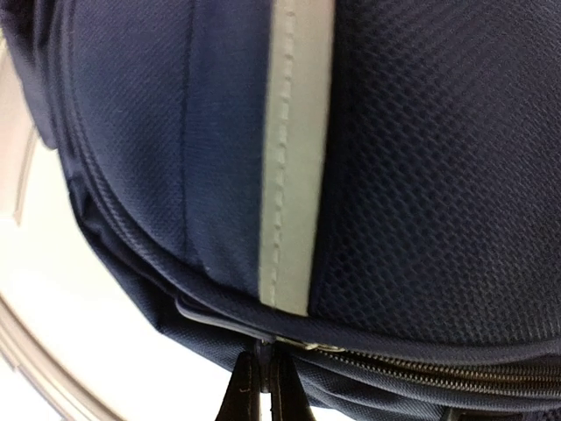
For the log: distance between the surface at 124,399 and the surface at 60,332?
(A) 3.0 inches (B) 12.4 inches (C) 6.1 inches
(A) 3.0 inches

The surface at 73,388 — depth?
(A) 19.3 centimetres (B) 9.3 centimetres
(A) 19.3 centimetres

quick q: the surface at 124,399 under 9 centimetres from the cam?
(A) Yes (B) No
(B) No

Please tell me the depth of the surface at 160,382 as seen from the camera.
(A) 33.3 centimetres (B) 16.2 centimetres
(B) 16.2 centimetres

